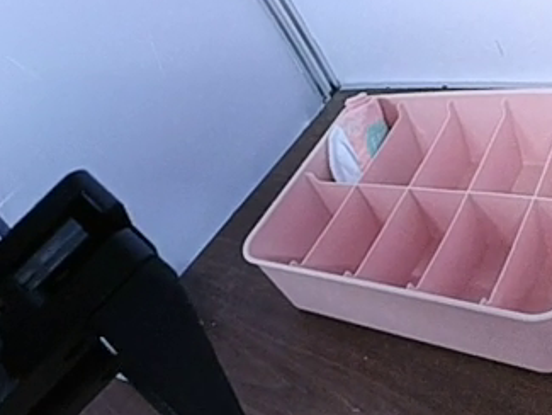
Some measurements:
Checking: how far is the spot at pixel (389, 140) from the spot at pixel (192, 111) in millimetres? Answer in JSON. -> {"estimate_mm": 303}
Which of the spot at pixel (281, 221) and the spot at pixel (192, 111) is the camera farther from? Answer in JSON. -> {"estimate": "spot at pixel (192, 111)"}
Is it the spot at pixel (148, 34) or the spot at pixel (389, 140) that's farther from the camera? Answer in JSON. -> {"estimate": "spot at pixel (148, 34)"}
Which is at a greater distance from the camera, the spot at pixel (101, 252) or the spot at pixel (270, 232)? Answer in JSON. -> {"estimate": "spot at pixel (270, 232)"}
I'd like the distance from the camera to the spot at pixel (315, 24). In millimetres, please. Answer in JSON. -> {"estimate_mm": 827}
